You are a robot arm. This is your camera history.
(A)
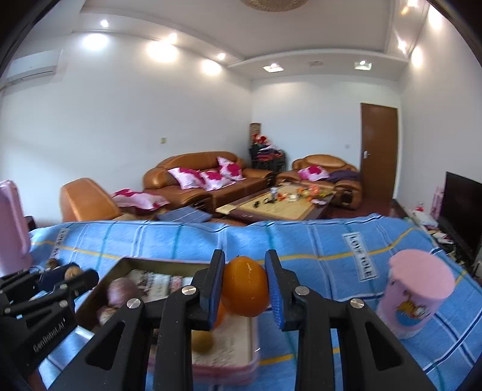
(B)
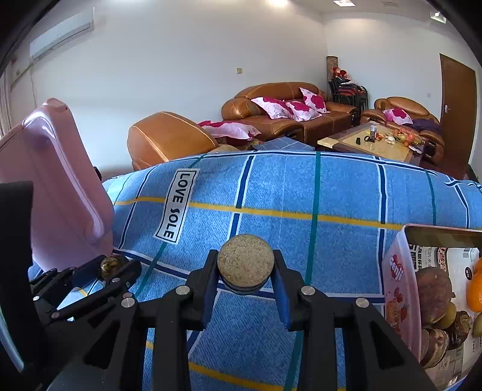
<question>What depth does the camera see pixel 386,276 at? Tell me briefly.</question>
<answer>In this image, the depth of pixel 386,276 is roughly 0.4 feet.</answer>
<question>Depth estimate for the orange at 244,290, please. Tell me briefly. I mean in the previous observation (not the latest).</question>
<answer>Looking through the camera, the orange at 244,290 is about 0.3 feet away.</answer>
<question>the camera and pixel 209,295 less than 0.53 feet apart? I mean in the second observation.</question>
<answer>Yes.</answer>
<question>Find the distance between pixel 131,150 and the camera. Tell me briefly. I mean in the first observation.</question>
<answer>The camera is separated from pixel 131,150 by 6.7 feet.</answer>
